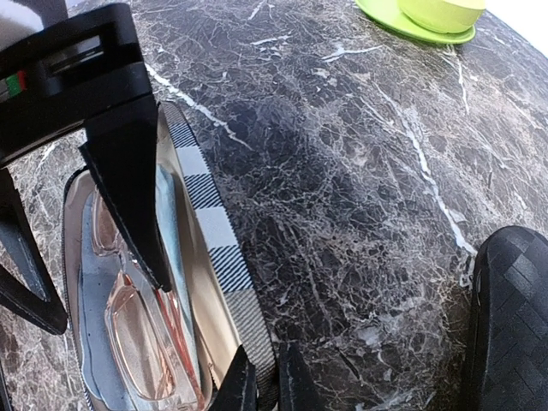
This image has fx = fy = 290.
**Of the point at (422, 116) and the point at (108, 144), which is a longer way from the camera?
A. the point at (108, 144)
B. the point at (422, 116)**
B

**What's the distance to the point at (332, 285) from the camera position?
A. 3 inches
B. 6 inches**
B

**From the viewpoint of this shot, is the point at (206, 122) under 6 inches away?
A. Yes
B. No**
B

